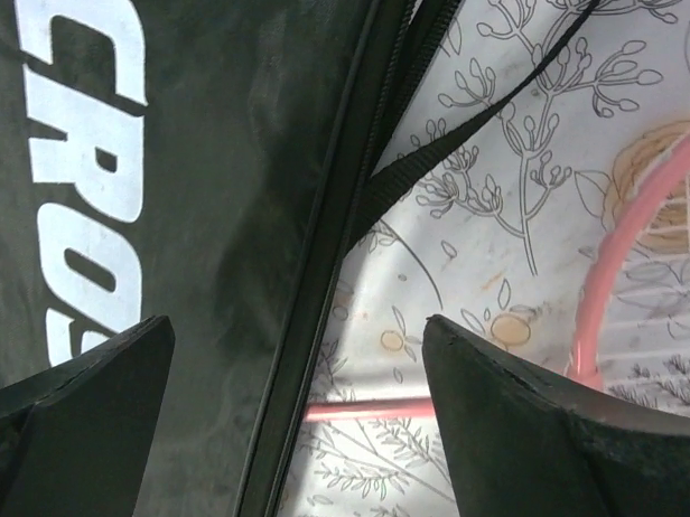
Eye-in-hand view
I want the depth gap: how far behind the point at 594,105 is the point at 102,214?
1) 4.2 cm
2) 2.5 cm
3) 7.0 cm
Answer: 2
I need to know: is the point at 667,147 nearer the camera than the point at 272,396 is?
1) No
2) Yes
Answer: 2
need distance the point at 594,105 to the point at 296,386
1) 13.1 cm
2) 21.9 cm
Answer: 1
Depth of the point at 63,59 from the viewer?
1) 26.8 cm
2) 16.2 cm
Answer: 2
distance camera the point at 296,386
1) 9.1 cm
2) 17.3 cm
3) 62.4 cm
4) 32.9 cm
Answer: 2
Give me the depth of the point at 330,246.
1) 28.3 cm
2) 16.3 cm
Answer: 2
